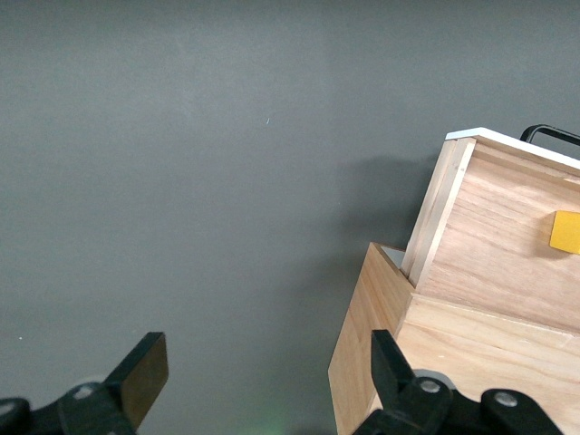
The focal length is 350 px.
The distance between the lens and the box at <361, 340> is 504 mm.
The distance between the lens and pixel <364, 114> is 535 mm.
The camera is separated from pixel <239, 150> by 548 mm.
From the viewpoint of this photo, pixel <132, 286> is 603 mm away.
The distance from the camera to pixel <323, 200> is 568 mm.
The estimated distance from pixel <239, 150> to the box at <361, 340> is 337 mm.
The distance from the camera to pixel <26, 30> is 505 mm.
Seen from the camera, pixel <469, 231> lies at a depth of 461 mm.
